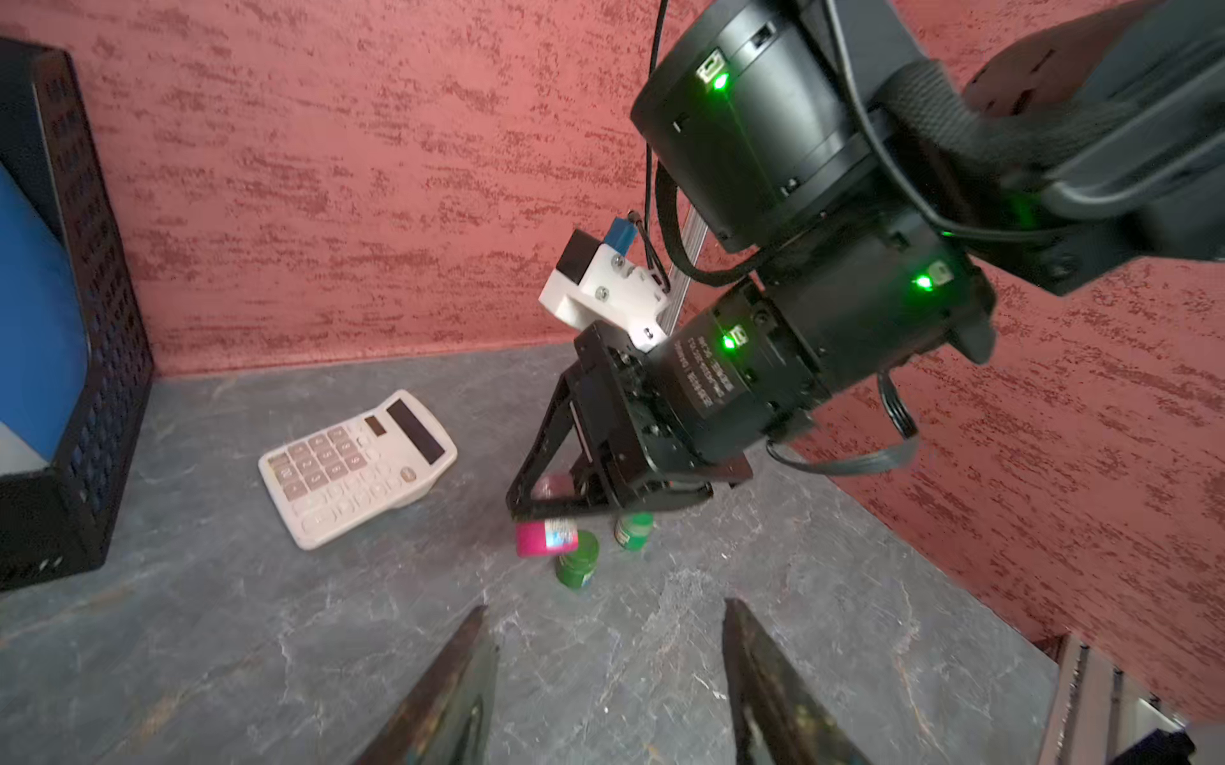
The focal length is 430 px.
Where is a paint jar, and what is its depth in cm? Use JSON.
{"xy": [545, 539], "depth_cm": 20.6}
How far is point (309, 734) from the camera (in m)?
0.264
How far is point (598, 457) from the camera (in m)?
0.164
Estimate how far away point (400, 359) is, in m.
0.598
